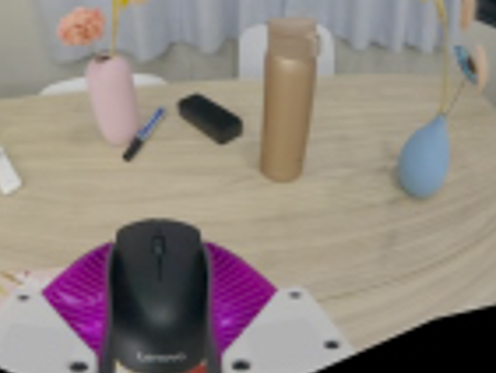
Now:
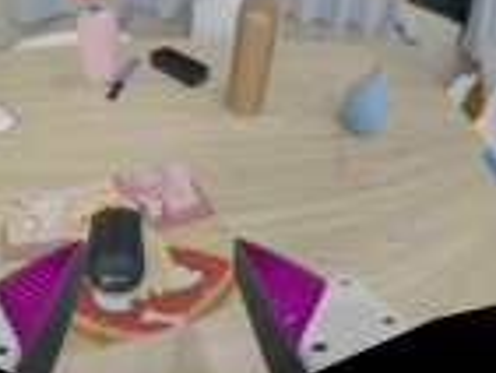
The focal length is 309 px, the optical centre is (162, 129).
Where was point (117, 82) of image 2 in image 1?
[136, 139]
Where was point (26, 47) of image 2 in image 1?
[52, 93]
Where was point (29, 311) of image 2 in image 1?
on the gripper
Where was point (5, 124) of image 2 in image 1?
[13, 184]
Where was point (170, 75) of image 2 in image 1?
[198, 129]
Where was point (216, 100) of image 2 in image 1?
[248, 161]
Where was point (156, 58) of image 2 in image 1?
[184, 108]
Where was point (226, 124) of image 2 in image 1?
[256, 194]
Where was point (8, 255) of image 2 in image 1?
out of view
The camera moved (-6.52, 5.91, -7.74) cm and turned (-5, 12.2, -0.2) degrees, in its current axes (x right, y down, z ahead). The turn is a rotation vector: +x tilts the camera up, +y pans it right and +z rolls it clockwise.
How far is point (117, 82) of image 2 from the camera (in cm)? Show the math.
Match in image 1: (136, 139)
Lens distortion: small
With the camera's turn undone = (136, 139) rotated by (5, -12.2, 0.2) degrees = (67, 112)
Shift in x = 67 − 117 = -50 px
Pixels from centre = 67 − 162 = -95 px
Depth = (focal length × move right − pixels from centre × move ahead) / shift = (309 × (-6.52) − (-95) × (-7.74)) / (-50) = (-2014.68 − 735.3) / (-50) = -2749.98 / (-50) = 55.0 cm
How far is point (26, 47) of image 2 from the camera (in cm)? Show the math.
Match in image 1: (52, 93)
Lens distortion: too large to triangulate
Depth ≈ 72.0 cm
